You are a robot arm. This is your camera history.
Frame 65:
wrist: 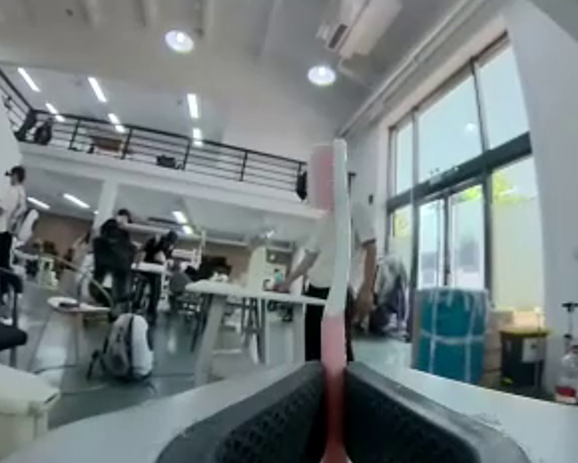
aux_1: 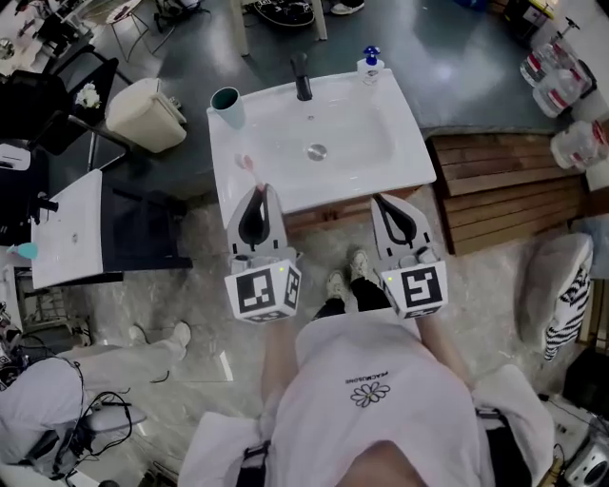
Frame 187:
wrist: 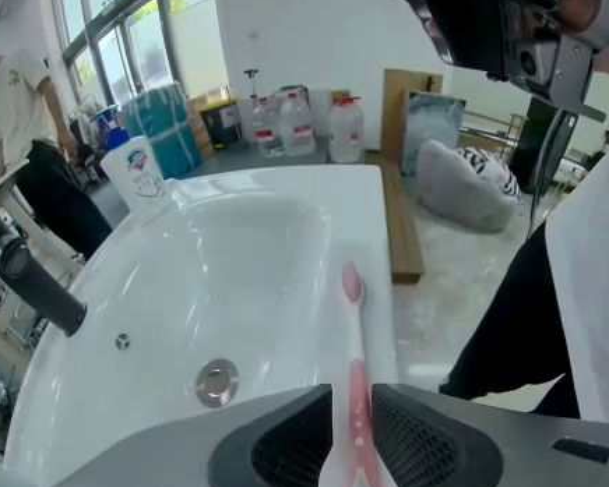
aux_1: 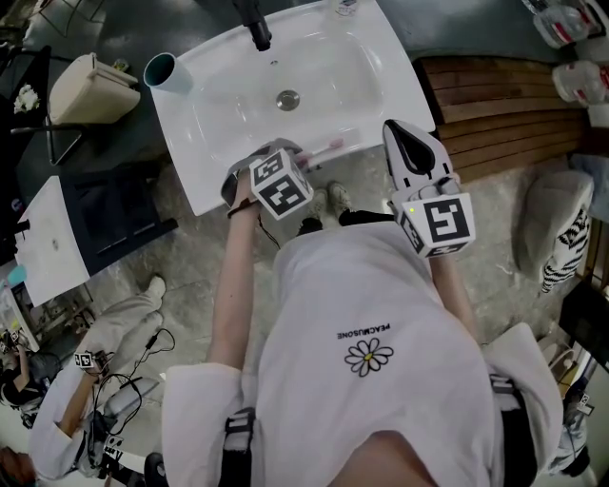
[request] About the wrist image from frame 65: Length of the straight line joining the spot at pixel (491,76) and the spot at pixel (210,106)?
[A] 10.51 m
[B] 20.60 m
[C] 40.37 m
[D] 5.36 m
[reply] [D] 5.36 m
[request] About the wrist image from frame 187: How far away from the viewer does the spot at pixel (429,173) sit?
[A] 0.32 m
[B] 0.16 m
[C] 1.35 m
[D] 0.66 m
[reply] [C] 1.35 m
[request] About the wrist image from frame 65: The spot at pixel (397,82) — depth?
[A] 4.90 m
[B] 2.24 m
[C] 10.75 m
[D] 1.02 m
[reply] [A] 4.90 m
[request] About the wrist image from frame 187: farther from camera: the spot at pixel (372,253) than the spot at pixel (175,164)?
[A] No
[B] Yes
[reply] [A] No
